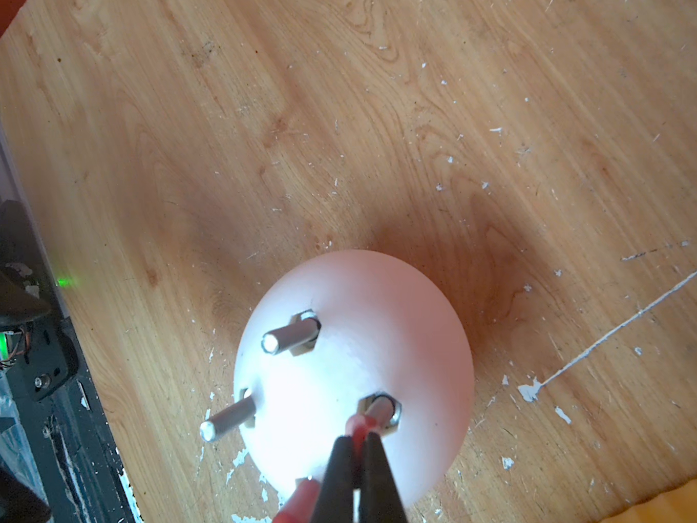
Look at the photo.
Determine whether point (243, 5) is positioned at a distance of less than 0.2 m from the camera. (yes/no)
No
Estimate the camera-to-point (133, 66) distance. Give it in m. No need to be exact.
0.33 m
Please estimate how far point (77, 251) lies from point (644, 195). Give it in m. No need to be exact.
0.48 m
